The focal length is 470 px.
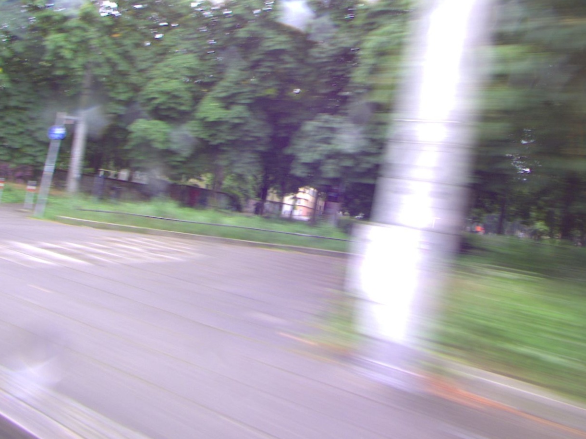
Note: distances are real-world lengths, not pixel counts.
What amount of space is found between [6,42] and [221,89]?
12.0 metres

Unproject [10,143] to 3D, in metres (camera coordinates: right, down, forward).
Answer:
(-12.73, -3.31, 21.93)

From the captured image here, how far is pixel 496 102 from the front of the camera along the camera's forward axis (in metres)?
5.13

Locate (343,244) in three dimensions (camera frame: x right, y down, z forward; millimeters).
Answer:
(1513, 719, 14060)

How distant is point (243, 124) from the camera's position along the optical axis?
875 inches

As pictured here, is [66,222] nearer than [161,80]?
Yes

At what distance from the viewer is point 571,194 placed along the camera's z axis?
26359 millimetres

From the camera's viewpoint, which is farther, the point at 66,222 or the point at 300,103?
the point at 300,103

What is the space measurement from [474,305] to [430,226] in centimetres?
188

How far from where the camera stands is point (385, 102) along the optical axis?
701 cm

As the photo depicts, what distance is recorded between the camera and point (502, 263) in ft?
28.7

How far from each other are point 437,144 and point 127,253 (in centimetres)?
709

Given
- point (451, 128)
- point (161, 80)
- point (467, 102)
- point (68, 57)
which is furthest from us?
point (161, 80)

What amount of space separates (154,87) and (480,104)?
19756 millimetres

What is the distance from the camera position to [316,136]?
18.9 meters

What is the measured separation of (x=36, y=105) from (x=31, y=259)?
1877 cm

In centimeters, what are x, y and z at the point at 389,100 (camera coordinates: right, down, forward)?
(145, -173, 702)

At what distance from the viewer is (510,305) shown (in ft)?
14.3

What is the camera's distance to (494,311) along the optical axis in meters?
4.93

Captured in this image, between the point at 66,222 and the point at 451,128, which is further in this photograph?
the point at 66,222

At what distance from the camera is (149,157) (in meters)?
22.5

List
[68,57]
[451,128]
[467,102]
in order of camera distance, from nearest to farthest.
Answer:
[451,128]
[467,102]
[68,57]

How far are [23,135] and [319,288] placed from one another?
2013 centimetres
